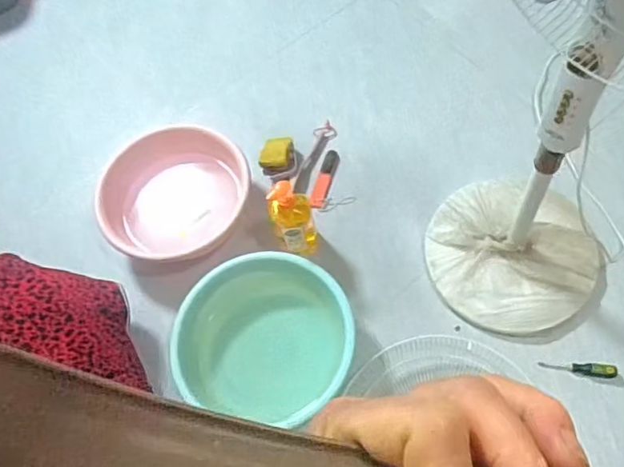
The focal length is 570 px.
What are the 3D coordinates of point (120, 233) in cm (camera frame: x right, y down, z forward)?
(-46.6, 0.1, 142.4)

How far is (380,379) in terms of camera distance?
1.249 metres

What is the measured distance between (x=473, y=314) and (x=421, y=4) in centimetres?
100.4

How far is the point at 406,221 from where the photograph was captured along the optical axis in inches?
58.32

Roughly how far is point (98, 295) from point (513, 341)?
3.029ft

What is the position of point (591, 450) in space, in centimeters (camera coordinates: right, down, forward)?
(60.3, 46.9, 119.9)

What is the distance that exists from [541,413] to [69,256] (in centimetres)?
150.8

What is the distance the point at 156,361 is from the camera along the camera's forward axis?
1.388m

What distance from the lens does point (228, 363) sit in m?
1.306

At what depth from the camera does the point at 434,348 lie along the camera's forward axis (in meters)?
1.258

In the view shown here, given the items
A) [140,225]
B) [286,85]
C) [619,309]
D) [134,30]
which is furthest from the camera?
[134,30]

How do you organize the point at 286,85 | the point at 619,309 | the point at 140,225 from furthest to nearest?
the point at 286,85, the point at 140,225, the point at 619,309

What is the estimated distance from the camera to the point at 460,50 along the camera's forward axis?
1698mm

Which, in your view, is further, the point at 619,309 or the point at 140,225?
the point at 140,225

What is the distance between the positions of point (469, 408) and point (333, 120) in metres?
1.491

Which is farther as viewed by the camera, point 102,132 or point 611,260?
point 102,132

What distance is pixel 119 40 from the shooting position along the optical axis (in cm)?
185.4

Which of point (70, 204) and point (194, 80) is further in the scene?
point (194, 80)

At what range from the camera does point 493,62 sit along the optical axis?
5.414ft

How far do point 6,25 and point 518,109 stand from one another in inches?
64.52

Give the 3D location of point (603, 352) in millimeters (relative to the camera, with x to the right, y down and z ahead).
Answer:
(652, 266, 1241)

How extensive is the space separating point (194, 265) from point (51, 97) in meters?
0.753

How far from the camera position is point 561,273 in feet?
4.151
